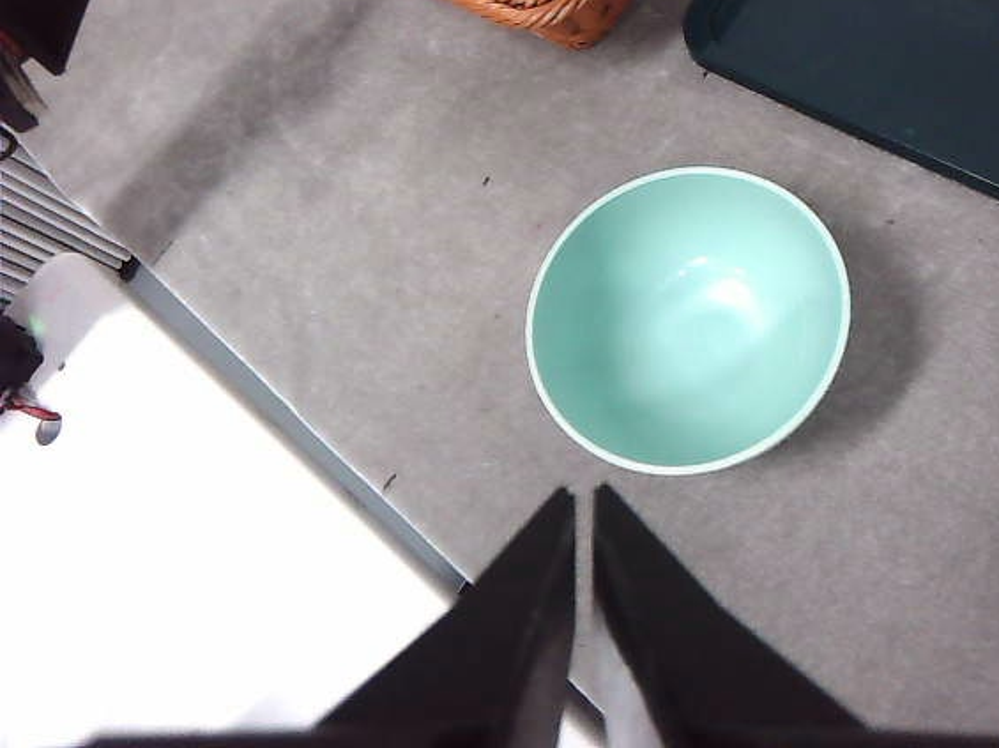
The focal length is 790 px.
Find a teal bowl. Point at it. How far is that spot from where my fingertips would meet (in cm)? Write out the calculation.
Where the fingertips would meet: pixel (586, 512), depth: about 12.3 cm
Teal bowl: pixel (690, 305), depth: about 34.5 cm
Forward = object depth - fingertip depth = 34.5 - 12.3 = 22.2 cm
Right of the fingertips: about 4.7 cm
Down from the fingertips: about -3.7 cm
Distance = sqrt(forward^2 + right^2 + down^2) = sqrt(22.2^2 + 4.7^2 + (-3.7)^2) = 23.0 cm
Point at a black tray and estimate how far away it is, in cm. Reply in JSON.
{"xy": [948, 30], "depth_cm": 34.9}
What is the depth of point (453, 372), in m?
0.38
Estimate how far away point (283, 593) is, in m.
0.37
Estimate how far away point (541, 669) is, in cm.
8.6
